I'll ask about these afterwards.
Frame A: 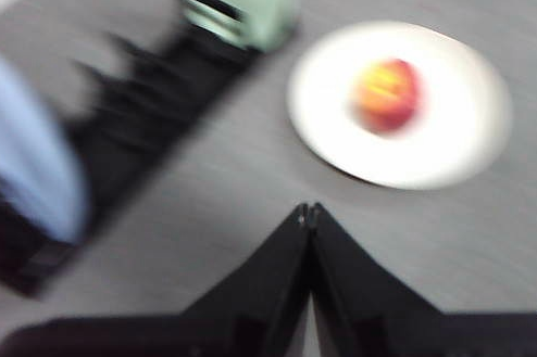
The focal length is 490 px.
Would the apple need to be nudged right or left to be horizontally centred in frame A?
left
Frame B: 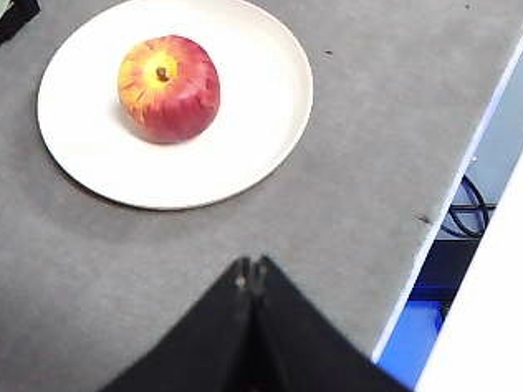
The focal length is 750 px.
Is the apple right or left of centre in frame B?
left
